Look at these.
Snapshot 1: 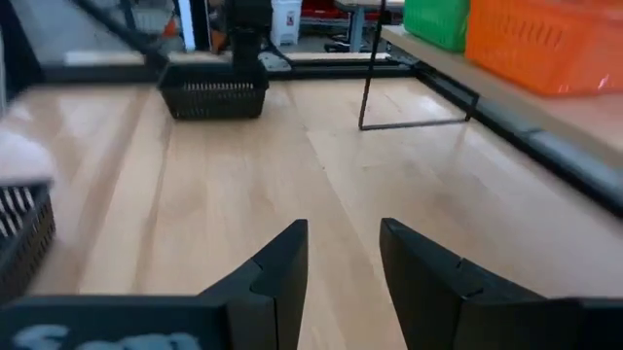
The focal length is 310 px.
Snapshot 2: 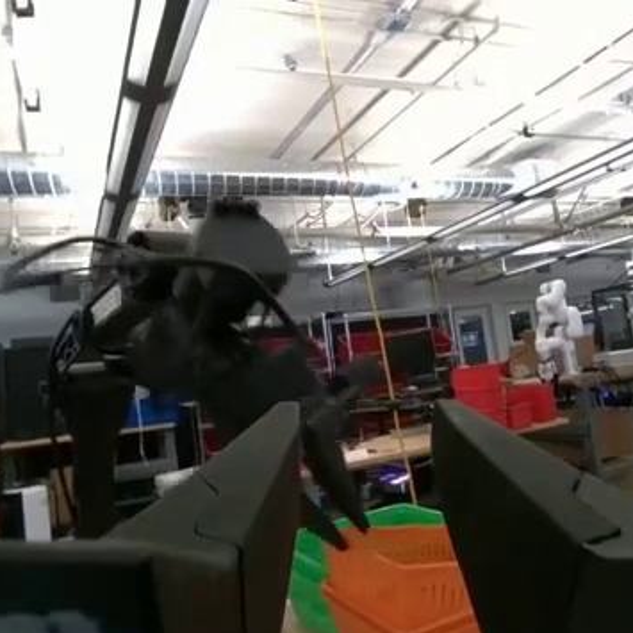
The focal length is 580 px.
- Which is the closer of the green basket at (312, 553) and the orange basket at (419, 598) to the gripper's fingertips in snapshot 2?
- the orange basket
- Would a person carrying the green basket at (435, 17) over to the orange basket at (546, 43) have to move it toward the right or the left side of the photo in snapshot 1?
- right
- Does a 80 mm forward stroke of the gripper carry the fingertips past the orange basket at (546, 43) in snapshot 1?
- no
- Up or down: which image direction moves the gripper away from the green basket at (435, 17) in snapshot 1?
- down
